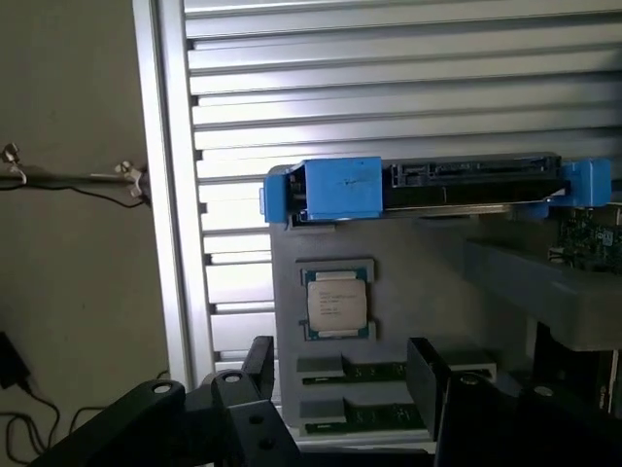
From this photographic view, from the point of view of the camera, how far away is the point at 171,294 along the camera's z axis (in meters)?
0.297

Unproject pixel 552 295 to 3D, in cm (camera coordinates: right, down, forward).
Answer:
(10.5, 2.5, 16.4)

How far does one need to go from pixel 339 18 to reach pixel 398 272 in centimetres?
19.0

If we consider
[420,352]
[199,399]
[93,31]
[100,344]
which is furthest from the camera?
[100,344]

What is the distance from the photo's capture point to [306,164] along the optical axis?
129 mm

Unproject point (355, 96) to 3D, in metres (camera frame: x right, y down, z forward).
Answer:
(0.033, -0.104, 0.281)

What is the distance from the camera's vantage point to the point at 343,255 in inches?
11.24

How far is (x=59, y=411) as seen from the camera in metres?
1.201

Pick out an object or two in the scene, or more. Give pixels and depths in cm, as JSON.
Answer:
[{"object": "cpu", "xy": [336, 302], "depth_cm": 27.6}]

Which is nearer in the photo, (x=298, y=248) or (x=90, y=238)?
(x=298, y=248)

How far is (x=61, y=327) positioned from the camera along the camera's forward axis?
116.5 centimetres

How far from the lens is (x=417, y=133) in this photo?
284mm

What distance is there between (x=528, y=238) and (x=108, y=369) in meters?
1.260

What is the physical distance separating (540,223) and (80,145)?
3.948 ft

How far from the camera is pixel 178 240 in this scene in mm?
297

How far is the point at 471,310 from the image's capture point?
0.289 metres

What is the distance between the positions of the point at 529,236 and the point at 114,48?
118.4 centimetres

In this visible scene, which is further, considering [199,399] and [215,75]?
[215,75]
